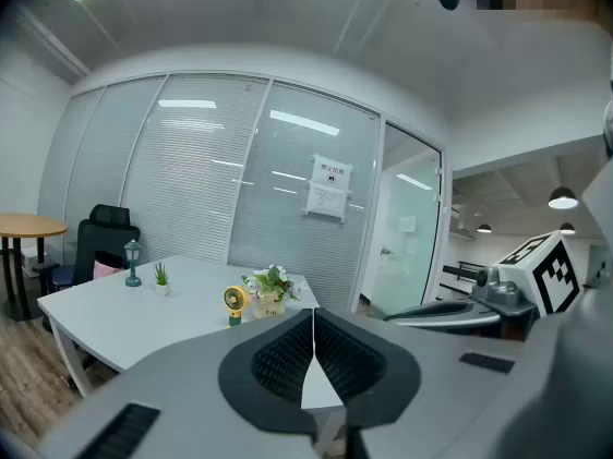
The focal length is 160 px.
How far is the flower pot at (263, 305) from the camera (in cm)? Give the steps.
True span ~ 11.2 cm
Edges: (253, 307), (284, 307)
Span in the image = 284 - 253 = 31 px
Depth = focal length * true span / span in the image = 160 * 11.2 / 31 = 57.8 cm
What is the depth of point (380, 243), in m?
2.200
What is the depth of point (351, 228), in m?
1.358
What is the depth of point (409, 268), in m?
1.835
